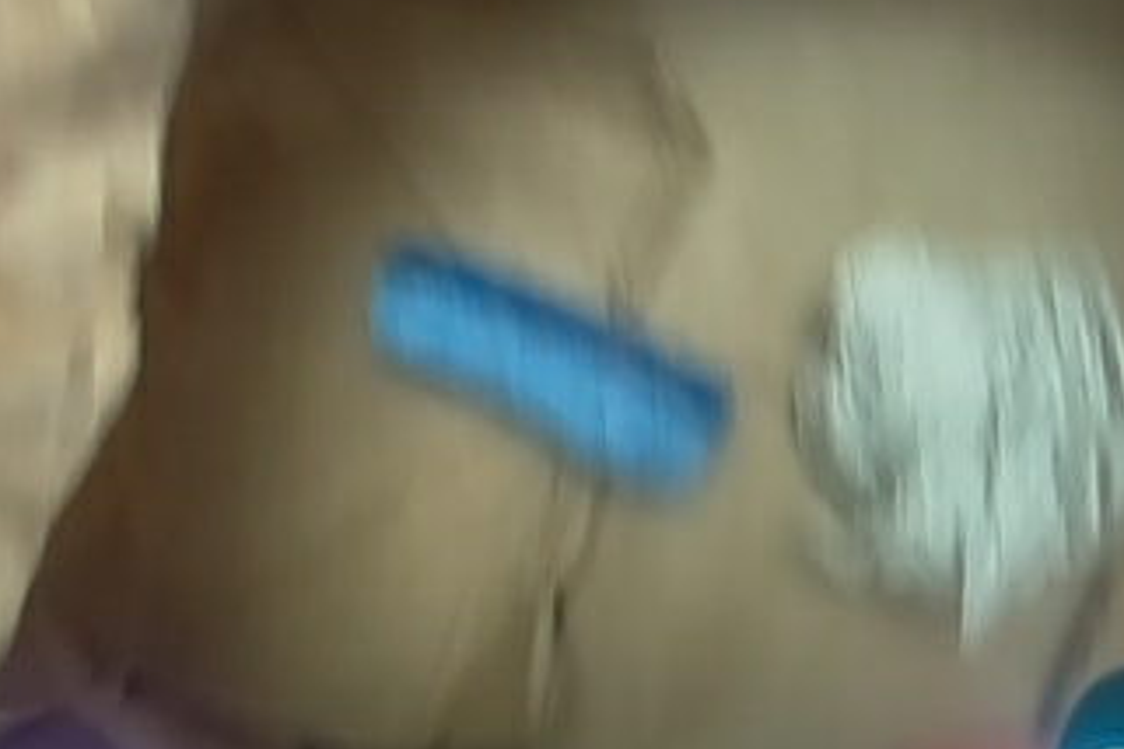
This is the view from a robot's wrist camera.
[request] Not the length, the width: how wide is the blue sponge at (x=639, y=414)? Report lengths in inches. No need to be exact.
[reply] 1 inch.
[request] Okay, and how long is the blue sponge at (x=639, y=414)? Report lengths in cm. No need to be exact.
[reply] 7 centimetres.
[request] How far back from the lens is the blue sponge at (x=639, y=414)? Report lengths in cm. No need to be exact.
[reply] 20 centimetres.
